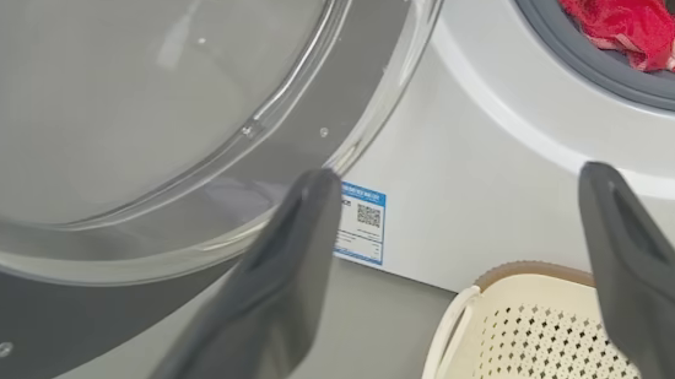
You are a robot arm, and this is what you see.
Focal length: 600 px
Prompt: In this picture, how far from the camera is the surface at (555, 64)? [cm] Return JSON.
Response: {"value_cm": 48.3}

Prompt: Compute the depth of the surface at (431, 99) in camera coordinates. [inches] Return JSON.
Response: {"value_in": 21.1}

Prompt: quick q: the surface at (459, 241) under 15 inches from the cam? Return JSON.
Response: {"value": false}

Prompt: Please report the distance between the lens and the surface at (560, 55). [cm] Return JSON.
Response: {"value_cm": 47.4}

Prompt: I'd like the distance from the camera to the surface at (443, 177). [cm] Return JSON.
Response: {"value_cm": 58.2}

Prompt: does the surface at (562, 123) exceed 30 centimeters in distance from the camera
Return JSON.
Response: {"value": true}

